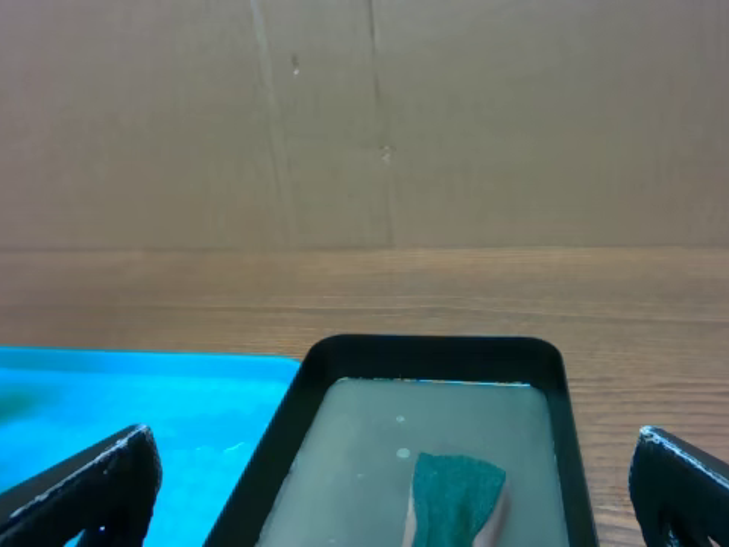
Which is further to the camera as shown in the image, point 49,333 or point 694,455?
point 49,333

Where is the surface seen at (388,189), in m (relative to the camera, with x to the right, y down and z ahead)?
(0.030, -0.105, 0.616)

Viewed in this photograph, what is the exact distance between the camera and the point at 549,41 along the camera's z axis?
19.84 inches

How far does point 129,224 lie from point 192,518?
21.34 inches

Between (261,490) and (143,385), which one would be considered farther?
(143,385)

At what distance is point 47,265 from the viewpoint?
74.6 centimetres

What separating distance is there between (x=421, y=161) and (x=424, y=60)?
0.372 feet

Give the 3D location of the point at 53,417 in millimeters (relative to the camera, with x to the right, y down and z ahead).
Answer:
(-254, 118, 416)

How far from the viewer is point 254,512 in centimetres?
28.8

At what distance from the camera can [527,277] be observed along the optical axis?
0.53 meters

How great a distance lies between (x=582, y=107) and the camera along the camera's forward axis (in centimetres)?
52.2

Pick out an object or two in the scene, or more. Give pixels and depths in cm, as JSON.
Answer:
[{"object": "cardboard wall", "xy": [520, 123], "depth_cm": 54.5}]

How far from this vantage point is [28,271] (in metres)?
0.74

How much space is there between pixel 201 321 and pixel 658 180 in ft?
1.73

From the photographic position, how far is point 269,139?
0.63 m

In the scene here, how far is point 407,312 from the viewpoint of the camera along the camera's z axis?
0.50 m

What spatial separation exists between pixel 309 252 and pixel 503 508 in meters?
0.45

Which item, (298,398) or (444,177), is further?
(444,177)
